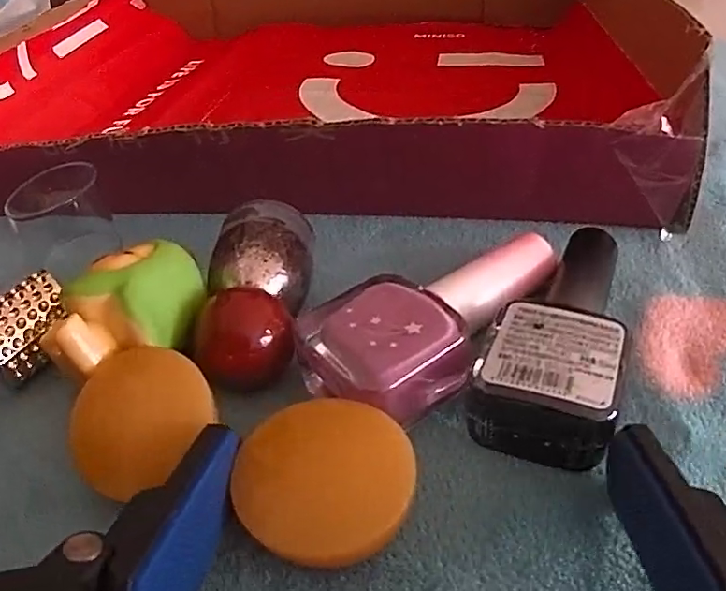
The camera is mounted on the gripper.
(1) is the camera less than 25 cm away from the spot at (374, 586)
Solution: yes
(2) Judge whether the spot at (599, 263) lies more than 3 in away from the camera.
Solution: yes
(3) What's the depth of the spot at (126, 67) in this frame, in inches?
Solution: about 14.0 in
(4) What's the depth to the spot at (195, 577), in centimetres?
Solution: about 8.8 cm
